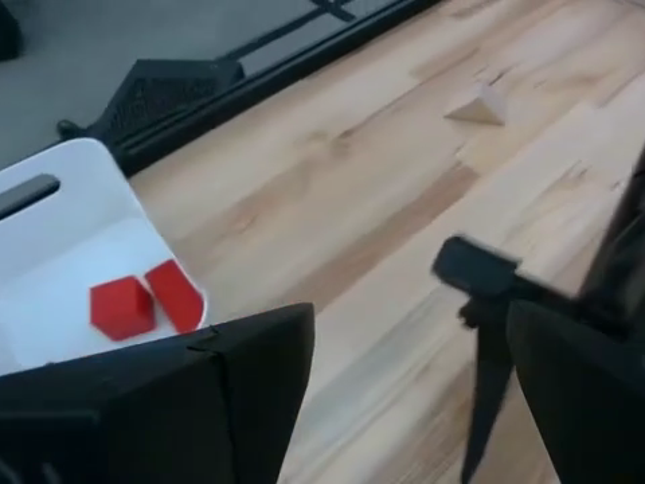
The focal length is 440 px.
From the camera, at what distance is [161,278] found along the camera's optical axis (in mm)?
324

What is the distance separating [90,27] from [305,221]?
241.4 centimetres

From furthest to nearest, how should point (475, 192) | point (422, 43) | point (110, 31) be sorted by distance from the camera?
point (110, 31), point (422, 43), point (475, 192)

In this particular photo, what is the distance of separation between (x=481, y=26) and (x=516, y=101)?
0.14 meters

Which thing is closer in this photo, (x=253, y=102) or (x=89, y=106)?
(x=253, y=102)

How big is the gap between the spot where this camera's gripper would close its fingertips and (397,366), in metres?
0.19

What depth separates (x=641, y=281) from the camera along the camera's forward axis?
0.16 meters

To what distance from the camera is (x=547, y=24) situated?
1.580 ft

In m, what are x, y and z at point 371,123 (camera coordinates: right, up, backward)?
(0.049, 0.115, -0.422)

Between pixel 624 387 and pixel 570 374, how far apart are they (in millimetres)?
14

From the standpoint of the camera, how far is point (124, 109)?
91.3cm

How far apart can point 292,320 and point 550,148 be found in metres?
0.37

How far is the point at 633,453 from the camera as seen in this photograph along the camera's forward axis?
57 millimetres

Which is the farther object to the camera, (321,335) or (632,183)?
(321,335)

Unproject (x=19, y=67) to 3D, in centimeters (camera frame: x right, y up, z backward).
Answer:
(-135.1, 78.1, -211.0)

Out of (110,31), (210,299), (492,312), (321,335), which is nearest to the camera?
(492,312)

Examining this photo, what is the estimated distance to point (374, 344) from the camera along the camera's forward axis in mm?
297

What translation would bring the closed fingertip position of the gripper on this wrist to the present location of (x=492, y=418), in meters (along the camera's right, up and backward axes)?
(0.054, -0.059, -0.078)

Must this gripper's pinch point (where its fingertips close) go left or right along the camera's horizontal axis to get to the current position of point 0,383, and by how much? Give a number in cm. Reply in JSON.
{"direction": "left", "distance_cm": 5.7}

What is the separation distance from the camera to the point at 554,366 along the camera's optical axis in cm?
7.8

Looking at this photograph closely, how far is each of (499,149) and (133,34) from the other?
226.8 centimetres

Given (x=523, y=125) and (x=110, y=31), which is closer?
(x=523, y=125)

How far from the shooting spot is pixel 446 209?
353 millimetres

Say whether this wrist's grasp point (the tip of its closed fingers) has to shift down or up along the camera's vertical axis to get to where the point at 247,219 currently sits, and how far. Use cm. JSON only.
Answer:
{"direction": "up", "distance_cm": 3.9}

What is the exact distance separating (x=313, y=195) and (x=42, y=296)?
22.3 centimetres

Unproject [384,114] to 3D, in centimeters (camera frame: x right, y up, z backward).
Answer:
(6.2, 12.5, -42.6)

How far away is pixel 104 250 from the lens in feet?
1.22
